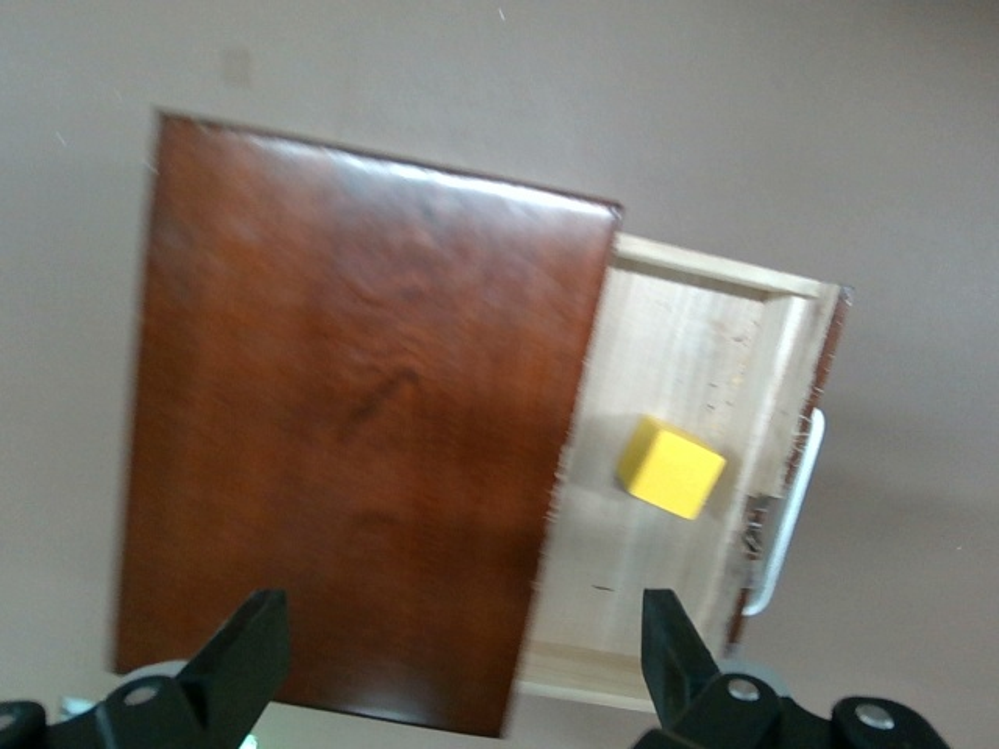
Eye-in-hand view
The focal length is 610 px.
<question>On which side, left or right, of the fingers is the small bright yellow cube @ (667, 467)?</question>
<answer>Right.</answer>
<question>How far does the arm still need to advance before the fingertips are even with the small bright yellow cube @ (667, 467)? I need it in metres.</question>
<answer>0.236m.</answer>
